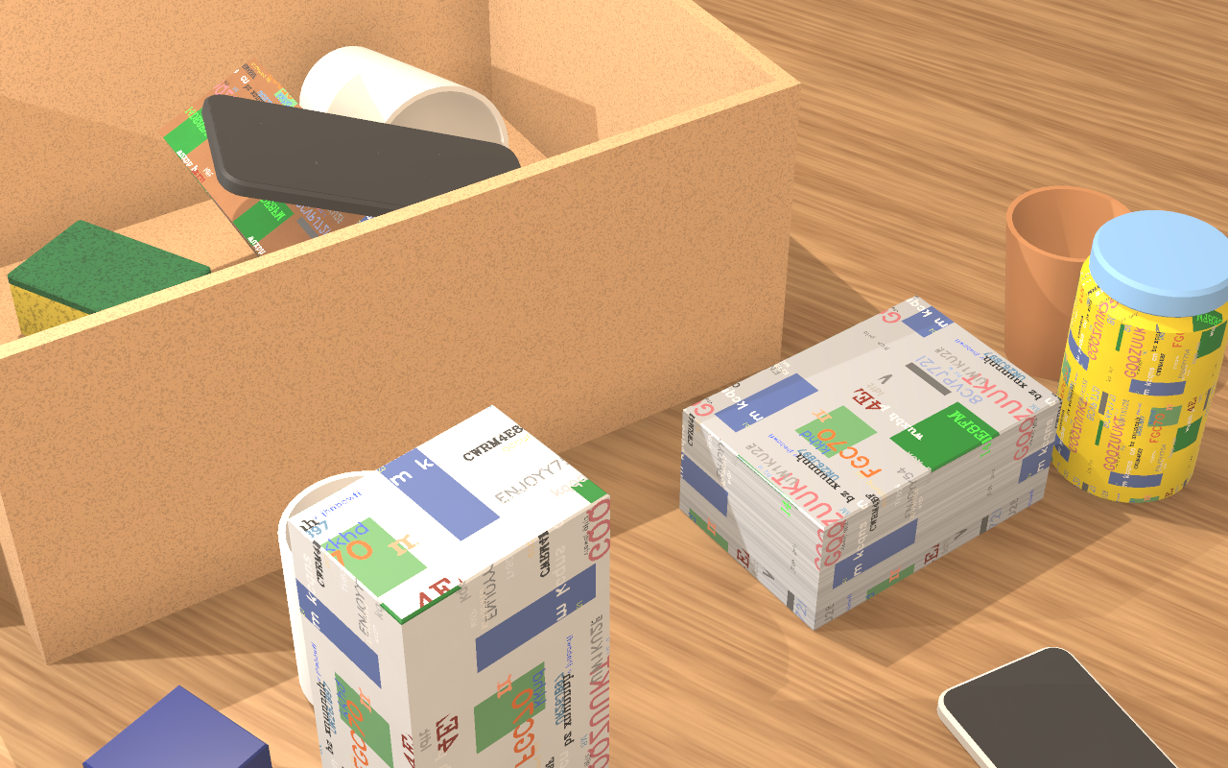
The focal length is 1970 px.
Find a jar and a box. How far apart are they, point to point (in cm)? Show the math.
Jar: pixel (1143, 356), depth ~ 89.1 cm
Box: pixel (865, 458), depth ~ 88.4 cm
Difference across the image ~ 13.4 cm
Depth difference = 89.1 - 88.4 = 0.7 cm
Straight-line distance = sqrt(difference across the image**2 + depth difference**2) = sqrt(13.4**2 + 0.7**2) = 13.4 cm
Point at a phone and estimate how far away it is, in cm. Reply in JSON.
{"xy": [339, 157], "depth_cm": 92.5}
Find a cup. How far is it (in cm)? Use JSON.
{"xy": [1048, 275], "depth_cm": 97.7}
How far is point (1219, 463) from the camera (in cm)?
97.8
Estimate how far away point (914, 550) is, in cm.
90.7
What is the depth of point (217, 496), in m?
0.872
